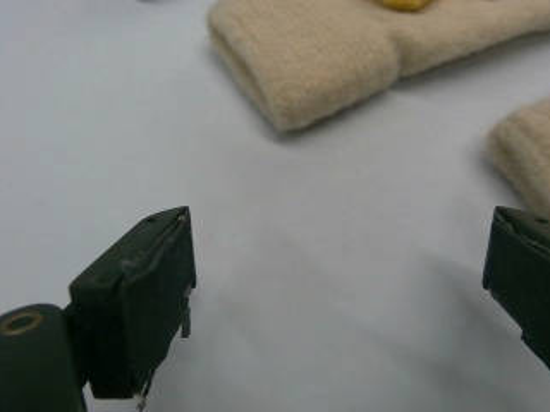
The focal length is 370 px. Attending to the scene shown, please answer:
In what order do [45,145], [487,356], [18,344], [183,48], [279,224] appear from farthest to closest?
[183,48] → [45,145] → [279,224] → [487,356] → [18,344]

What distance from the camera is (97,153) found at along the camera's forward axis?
0.149m

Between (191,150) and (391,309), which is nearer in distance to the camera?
(391,309)

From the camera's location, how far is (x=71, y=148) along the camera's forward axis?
151mm

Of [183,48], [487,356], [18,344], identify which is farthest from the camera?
[183,48]

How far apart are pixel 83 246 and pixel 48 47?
111mm

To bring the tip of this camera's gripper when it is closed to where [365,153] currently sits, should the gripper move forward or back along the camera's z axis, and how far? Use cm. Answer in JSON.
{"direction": "forward", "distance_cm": 2.5}

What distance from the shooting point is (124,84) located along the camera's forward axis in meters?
0.165

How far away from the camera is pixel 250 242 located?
12.5cm

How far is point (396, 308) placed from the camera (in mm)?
110

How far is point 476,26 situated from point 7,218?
7.32 inches

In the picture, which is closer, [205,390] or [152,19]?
[205,390]

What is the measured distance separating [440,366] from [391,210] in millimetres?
50

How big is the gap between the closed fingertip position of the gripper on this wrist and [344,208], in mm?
17

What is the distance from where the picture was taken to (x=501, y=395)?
9.6 cm

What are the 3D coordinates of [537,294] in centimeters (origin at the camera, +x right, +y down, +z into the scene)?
(5.2, 1.8, 7.0)

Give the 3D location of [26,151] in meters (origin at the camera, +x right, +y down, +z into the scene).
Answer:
(-0.096, -0.021, 0.153)

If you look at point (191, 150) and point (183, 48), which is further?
point (183, 48)

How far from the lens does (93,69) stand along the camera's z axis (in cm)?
17.2

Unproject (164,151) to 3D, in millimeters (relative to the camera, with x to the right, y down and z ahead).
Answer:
(-42, -21, 146)

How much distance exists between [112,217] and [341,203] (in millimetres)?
80

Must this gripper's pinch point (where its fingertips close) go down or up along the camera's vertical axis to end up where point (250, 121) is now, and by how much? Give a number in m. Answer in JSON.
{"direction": "up", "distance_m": 0.040}

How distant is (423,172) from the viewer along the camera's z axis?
13.0cm

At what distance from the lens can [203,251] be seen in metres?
0.125

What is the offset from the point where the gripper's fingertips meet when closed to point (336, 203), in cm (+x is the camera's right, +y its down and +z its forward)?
(0.3, -0.7, 1.7)

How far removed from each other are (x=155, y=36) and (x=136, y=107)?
0.146 feet

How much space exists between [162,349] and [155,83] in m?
0.123
